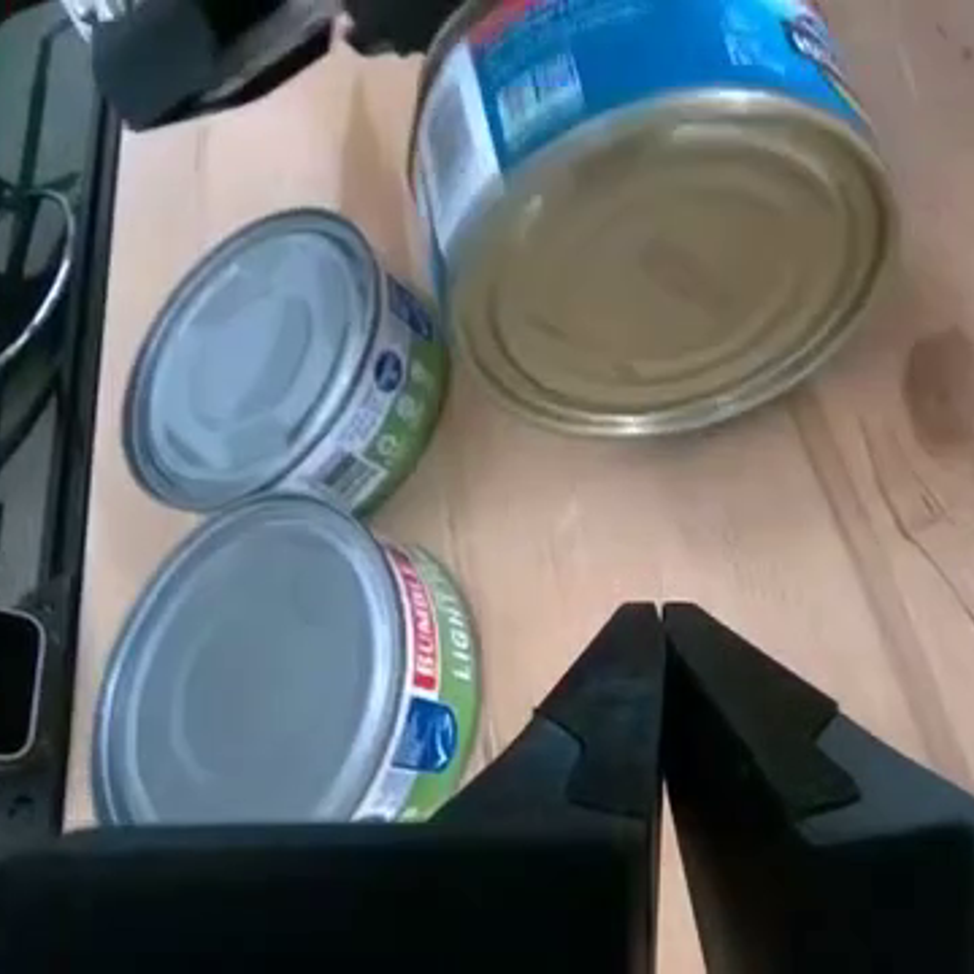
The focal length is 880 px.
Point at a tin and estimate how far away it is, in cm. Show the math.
Position in the image: (656, 198)
Edge pixels: (423, 217), (894, 217)
Size in pixels = 894 − 423 = 471 px
Real size ≈ 7.8 cm
Distance = focal length × real size ÷ size in pixels = 880 × 7.8 ÷ 471 = 14.6 cm
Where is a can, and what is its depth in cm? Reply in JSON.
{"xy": [288, 693], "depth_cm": 18.1}
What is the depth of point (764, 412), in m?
0.191
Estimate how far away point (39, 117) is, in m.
2.493
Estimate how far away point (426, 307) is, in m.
0.251
